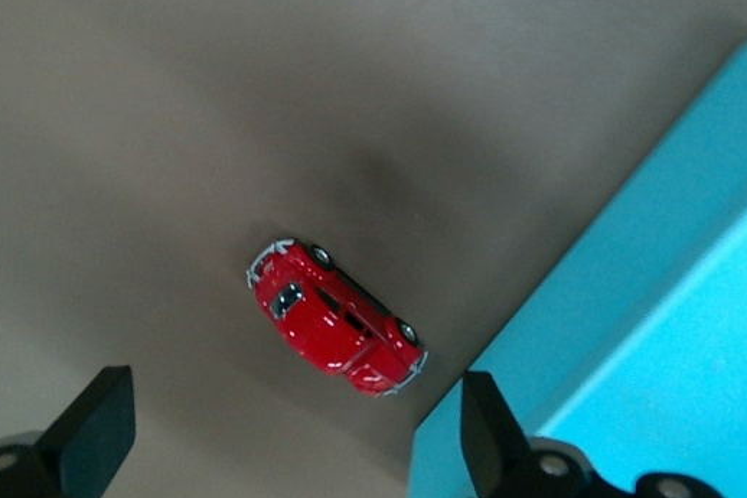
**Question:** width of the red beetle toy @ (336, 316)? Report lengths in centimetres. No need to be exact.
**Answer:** 5

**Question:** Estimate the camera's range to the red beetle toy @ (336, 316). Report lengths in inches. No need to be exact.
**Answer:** 12

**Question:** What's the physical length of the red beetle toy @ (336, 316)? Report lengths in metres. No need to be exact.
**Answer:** 0.11

